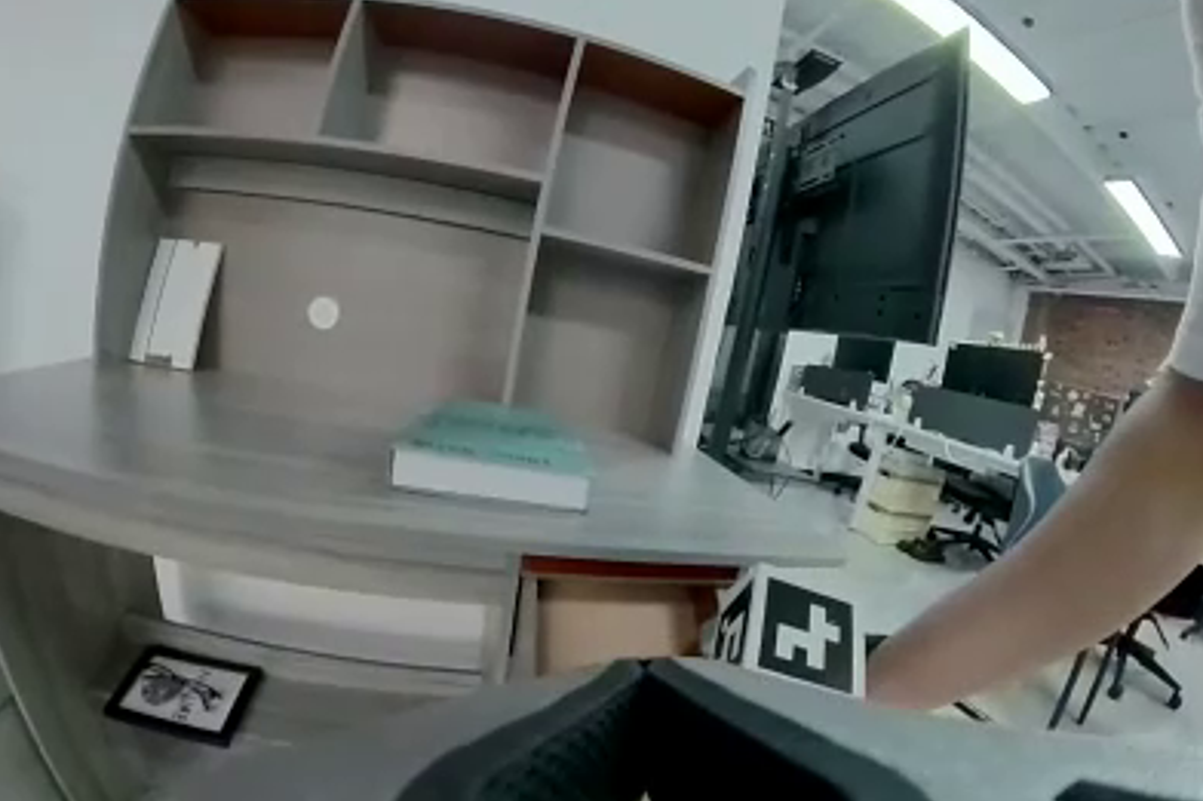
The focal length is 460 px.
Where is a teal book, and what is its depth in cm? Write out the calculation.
Position in the image: (495, 461)
Edge pixels: (396, 440), (591, 465)
Size in pixels = √((591 − 396)² + (465 − 440)²) = 197 px
Actual size ≈ 16.8 cm
Depth = focal length × actual size / size in pixels = 460 × 16.8 / 197 = 39.2 cm
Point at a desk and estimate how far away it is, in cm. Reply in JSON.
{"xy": [201, 461], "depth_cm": 29.6}
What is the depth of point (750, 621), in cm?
21.2
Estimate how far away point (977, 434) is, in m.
2.116
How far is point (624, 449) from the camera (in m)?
0.668
